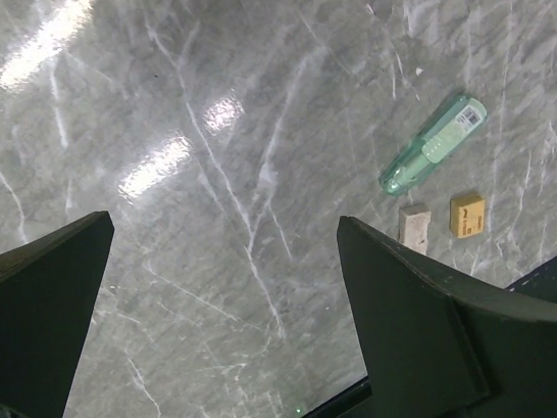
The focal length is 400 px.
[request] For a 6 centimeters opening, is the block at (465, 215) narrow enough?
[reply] yes
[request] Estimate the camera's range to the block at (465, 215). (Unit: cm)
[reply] The depth is 31.0 centimeters.
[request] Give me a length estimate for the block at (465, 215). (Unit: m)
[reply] It comes to about 0.036 meters.
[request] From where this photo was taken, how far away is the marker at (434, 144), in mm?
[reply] The depth is 275 millimeters.
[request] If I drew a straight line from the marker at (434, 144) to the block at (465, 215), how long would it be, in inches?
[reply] Estimated: 3.0 inches.
